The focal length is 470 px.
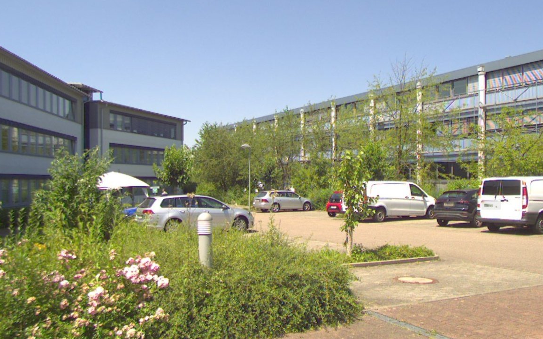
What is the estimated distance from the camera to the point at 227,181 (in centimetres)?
5161

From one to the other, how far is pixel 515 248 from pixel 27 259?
11121 millimetres

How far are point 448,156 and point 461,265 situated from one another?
3037 cm

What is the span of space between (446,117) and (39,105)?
103 feet

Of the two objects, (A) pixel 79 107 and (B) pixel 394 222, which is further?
(A) pixel 79 107

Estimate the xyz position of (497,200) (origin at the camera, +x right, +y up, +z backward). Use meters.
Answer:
(7.69, -1.02, -15.71)

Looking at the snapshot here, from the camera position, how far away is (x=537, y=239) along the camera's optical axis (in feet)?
44.2

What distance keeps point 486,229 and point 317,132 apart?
27672 millimetres

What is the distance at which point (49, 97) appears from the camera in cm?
3555

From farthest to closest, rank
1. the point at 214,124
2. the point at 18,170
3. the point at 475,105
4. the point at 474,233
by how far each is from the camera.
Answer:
the point at 214,124
the point at 475,105
the point at 18,170
the point at 474,233

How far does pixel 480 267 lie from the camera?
30.4 feet

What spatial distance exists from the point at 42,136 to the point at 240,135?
56.3 ft

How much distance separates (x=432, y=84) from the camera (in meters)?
33.2

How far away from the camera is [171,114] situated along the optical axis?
55474 millimetres

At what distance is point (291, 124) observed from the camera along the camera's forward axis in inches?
1819

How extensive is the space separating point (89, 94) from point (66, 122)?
4427mm

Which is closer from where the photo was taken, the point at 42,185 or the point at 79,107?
the point at 42,185

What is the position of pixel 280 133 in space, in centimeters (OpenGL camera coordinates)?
(86, 313, -4246)

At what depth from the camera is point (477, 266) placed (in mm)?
9324

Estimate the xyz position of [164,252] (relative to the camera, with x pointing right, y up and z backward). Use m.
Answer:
(-1.46, -1.08, -6.32)

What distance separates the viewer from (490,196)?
15.9 m

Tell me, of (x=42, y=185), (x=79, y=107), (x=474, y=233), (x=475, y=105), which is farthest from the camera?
(x=79, y=107)

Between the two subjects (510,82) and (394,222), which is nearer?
(394,222)
